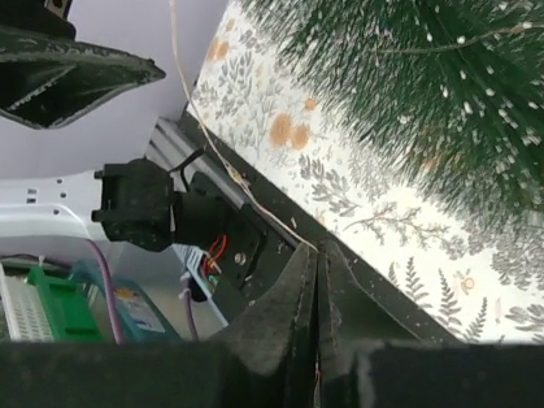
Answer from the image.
Q: In this photo, does point 142,252 lie less than 30 cm from the point the shot was taken from?
1: Yes
2: No
A: 2
Q: Point 75,108 nearer to the lens than point 274,220?
1: No
2: Yes
A: 2
Q: whats closer to the camera point 190,194 or point 331,265
1: point 331,265
2: point 190,194
A: 1
Q: Any idea how far point 331,265 is from point 190,194?
1: 50.0 cm
2: 33.4 cm
A: 1
